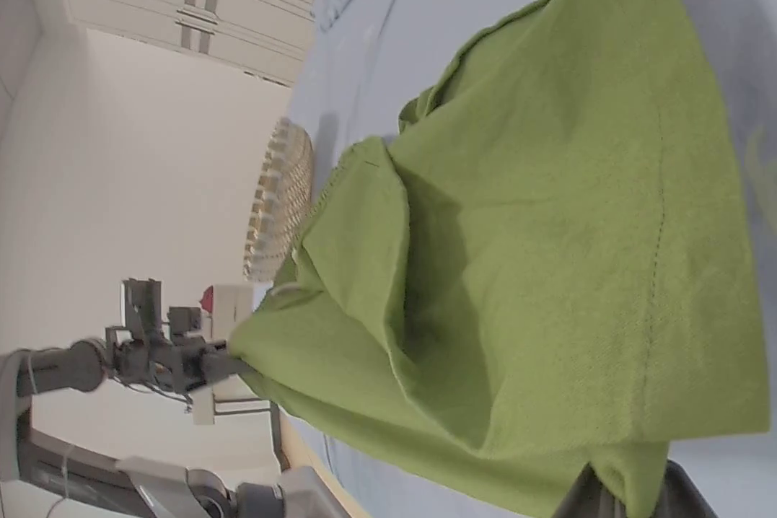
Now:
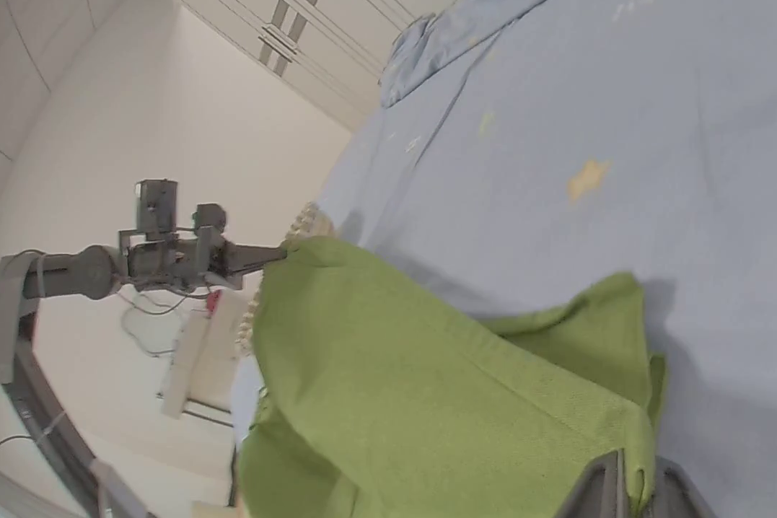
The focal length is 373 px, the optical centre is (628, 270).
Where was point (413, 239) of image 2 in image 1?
[394, 91]
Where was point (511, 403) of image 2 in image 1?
[533, 94]
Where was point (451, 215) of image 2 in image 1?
[428, 49]
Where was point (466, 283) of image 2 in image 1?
hidden
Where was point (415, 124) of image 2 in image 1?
[365, 20]
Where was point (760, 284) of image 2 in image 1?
out of view
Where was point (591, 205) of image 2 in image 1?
out of view
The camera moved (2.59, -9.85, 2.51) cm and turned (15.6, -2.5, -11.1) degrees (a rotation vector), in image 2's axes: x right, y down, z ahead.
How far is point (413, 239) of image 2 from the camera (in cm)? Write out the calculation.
Match in image 1: (394, 91)
Lens distortion: too large to triangulate
Depth ~ 34.7 cm
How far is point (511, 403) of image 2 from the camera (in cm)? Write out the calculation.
Match in image 1: (533, 94)
Lens distortion: too large to triangulate
Depth ~ 15.2 cm
